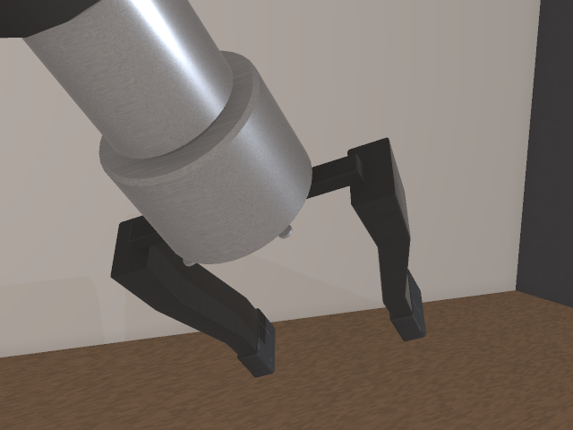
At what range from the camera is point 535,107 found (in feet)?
15.778

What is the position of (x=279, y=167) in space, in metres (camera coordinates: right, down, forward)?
(-0.002, -0.014, 0.262)

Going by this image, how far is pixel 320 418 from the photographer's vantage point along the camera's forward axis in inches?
117.40

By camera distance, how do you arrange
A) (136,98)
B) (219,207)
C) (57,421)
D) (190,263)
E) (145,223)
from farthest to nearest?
(57,421), (145,223), (190,263), (219,207), (136,98)

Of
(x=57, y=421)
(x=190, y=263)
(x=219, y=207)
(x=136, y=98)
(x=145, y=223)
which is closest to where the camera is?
(x=136, y=98)

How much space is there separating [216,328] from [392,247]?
0.262ft

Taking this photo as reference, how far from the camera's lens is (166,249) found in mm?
316

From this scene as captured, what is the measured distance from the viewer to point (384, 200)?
0.273 m

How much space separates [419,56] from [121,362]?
2120mm

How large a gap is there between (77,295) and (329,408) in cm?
120.0

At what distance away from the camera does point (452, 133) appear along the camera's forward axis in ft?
14.951

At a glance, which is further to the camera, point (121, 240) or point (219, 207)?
point (121, 240)

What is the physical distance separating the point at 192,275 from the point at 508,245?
4765mm

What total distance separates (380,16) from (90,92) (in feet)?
13.451

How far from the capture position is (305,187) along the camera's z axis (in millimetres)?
275

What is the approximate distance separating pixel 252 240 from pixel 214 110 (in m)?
0.045

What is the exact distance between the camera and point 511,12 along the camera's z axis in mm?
4647

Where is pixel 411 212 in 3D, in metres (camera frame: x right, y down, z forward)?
(0.649, -0.012, 4.491)

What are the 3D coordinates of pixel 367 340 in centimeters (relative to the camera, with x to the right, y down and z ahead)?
(36.6, 56.8, 390.2)

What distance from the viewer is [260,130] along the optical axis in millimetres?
252

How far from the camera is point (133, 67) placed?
22.5 cm
